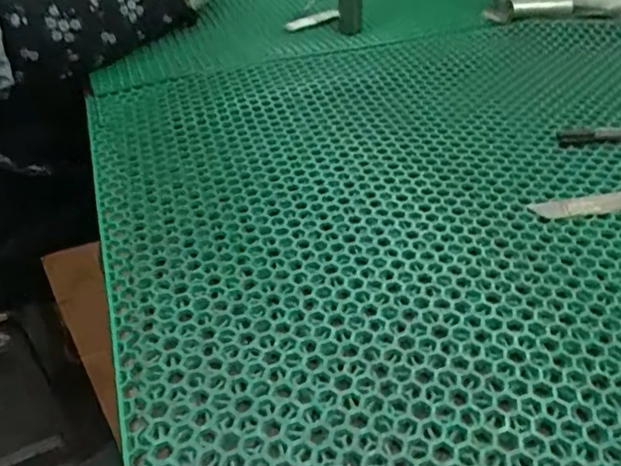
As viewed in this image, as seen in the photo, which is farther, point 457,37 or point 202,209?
point 457,37

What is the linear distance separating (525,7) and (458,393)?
515mm

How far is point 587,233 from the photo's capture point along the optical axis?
361mm

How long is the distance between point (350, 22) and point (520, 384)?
488 mm

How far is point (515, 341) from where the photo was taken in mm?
298

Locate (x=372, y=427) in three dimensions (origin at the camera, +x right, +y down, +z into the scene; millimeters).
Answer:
(31, 96, 268)

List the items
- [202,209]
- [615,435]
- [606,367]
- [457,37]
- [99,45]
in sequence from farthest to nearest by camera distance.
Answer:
[457,37], [99,45], [202,209], [606,367], [615,435]

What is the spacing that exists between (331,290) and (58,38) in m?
0.386

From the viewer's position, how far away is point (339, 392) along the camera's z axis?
28.5cm

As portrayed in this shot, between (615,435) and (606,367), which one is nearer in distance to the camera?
(615,435)

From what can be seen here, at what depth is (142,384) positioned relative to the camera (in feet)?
0.976

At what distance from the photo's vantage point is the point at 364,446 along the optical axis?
26.2cm

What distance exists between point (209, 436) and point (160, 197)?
209 mm

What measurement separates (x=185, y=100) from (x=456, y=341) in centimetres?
36.7

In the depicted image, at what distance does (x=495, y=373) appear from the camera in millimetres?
283

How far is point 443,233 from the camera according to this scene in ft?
1.217

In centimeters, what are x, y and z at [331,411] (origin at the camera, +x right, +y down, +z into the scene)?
(1.1, 9.1, 27.7)

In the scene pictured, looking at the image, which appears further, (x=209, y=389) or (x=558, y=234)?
(x=558, y=234)

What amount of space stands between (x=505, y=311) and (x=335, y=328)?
10.0 cm

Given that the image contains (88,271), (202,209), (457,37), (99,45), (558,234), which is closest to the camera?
(558,234)

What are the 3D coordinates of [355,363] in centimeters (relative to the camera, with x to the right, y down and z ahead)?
(2.5, 7.1, 29.8)

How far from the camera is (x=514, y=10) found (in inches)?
24.46

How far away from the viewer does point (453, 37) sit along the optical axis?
25.28 inches
